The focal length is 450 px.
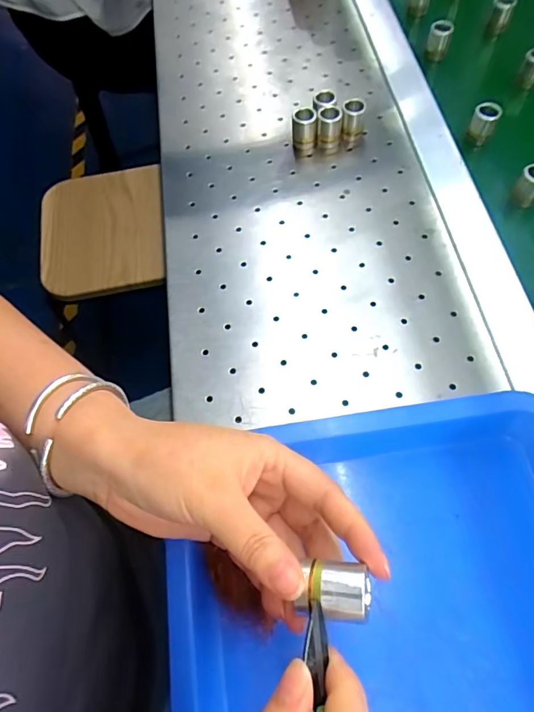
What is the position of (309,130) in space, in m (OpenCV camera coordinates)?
(0.040, -0.211, 0.421)

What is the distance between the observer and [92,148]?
1.36 metres

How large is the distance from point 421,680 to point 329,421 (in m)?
0.15

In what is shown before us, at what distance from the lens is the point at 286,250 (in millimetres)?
389

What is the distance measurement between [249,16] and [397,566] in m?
0.57

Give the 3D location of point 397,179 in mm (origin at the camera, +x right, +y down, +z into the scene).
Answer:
(121, -163, 417)

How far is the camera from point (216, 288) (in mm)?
381

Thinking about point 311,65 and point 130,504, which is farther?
point 311,65

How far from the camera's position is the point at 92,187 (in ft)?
2.60

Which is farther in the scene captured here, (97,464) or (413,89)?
(413,89)

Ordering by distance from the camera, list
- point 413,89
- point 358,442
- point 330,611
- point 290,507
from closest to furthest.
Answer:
point 330,611 → point 290,507 → point 358,442 → point 413,89

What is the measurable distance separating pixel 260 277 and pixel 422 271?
13.4 cm

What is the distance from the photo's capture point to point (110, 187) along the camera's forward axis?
79.3cm

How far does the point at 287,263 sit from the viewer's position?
387 millimetres

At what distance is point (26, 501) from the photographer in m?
0.21

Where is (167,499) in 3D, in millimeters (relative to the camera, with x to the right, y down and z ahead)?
(-45, 65, 202)

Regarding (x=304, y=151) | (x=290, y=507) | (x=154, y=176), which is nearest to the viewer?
(x=290, y=507)

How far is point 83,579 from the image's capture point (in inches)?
10.10

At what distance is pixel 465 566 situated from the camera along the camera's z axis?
0.28 metres

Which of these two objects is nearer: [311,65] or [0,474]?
[0,474]

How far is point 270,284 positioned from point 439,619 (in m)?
0.26

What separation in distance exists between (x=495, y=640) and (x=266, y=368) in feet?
0.72

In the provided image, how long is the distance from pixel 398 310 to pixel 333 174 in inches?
6.21
